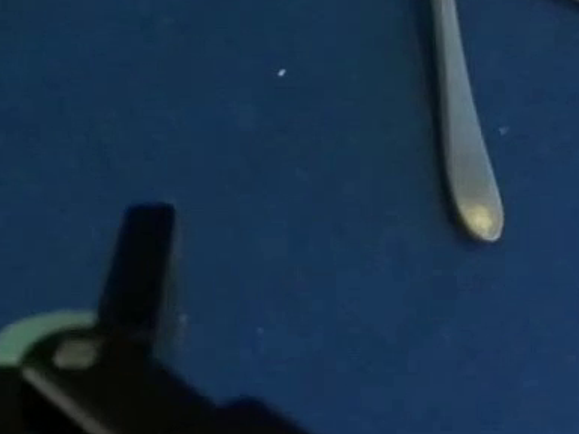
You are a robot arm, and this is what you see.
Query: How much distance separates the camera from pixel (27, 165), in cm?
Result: 25.1 cm
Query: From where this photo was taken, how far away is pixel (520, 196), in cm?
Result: 29.7 cm
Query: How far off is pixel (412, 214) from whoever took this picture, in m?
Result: 0.286 m
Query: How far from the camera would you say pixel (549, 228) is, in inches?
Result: 11.8 in
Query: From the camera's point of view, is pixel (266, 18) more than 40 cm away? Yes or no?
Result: No
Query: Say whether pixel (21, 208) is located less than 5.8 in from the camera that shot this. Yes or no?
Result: No
